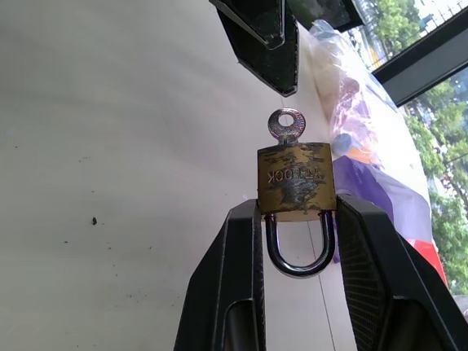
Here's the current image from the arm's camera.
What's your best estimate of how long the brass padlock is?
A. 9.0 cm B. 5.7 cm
B
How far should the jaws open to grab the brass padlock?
2.4 cm
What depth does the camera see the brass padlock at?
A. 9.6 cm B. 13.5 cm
A
